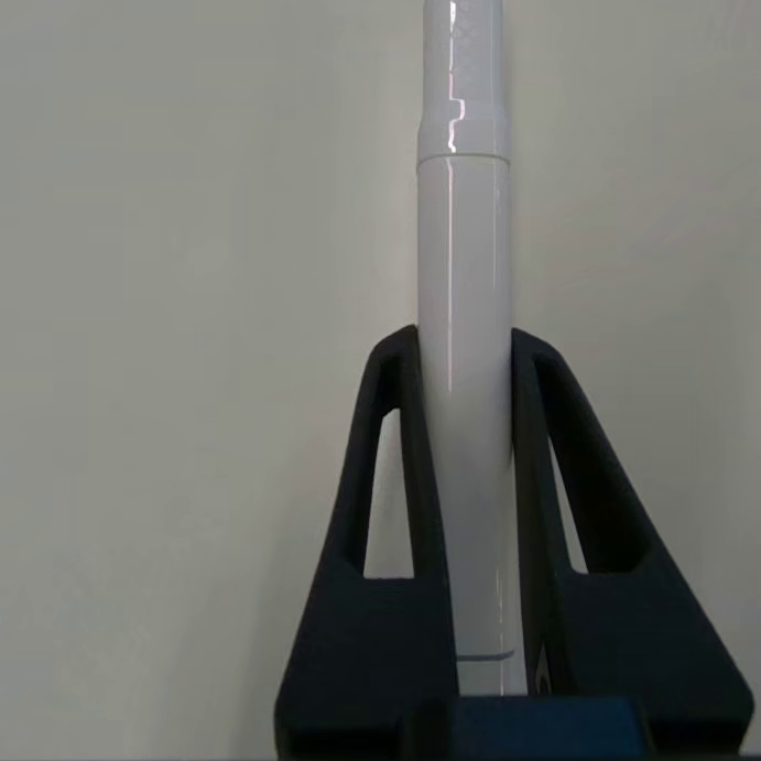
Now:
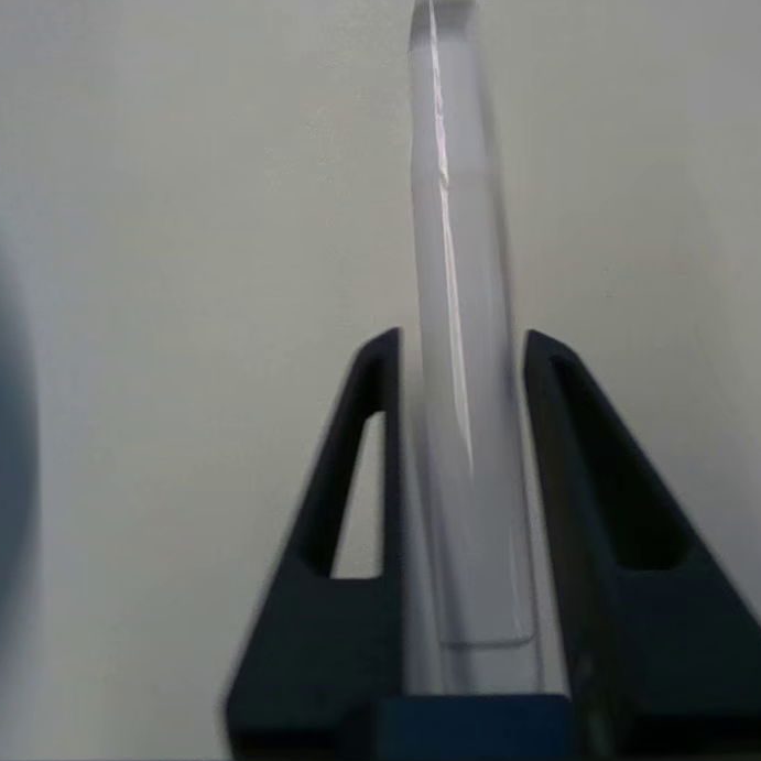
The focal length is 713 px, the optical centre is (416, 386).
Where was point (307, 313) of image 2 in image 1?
out of view
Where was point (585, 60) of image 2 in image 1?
out of view
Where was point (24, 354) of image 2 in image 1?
out of view
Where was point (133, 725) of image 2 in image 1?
out of view
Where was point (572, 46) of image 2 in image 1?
out of view
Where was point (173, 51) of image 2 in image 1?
out of view
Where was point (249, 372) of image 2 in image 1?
out of view
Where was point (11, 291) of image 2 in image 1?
out of view
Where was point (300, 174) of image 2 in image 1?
out of view
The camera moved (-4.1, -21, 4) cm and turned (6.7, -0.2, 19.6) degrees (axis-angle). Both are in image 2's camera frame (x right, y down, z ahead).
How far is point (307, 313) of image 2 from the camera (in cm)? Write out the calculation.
In image 1: out of view, so can't triangulate
Depth by eye ≈ 14.9 cm
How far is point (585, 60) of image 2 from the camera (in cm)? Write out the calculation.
In image 1: out of view, so can't triangulate
Depth by eye ≈ 14.8 cm
